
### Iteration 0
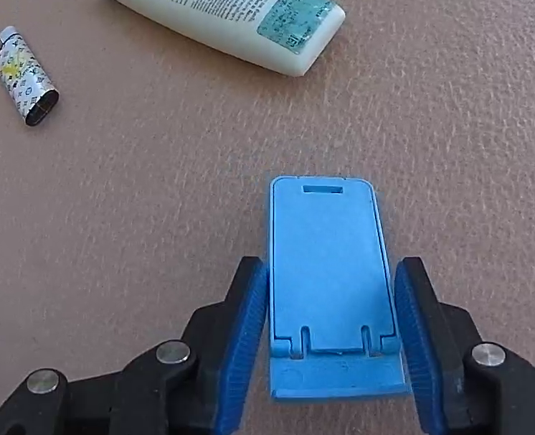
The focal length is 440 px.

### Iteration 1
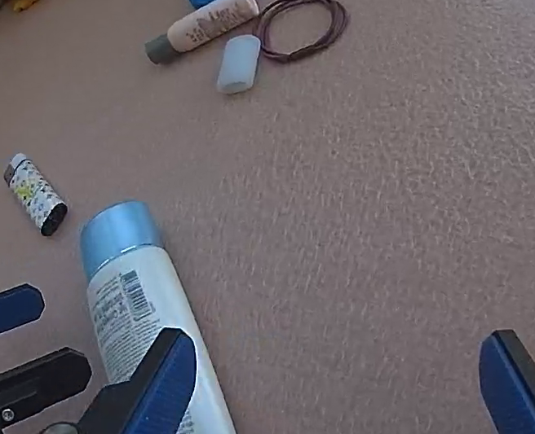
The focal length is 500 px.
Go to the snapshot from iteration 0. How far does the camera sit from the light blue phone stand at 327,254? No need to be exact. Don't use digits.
Thirteen centimetres.
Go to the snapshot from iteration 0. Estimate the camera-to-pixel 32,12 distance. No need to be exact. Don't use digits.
Twenty-three centimetres.
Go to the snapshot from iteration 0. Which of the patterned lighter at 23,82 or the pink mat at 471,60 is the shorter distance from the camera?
The pink mat.
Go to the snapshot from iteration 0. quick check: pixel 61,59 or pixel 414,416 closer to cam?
Pixel 414,416.
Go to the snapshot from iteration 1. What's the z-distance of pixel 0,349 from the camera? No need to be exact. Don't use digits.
Twenty-seven centimetres.
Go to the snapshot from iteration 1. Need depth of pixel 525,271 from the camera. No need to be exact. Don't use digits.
Sixteen centimetres.
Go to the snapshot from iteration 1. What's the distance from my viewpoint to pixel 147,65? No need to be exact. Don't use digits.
Thirty-one centimetres.
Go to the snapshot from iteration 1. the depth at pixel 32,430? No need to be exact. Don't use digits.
Twenty-three centimetres.
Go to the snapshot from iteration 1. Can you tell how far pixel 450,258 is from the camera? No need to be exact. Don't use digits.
Eighteen centimetres.
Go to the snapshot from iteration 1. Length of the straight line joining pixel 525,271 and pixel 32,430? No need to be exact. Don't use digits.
Twenty-five centimetres.
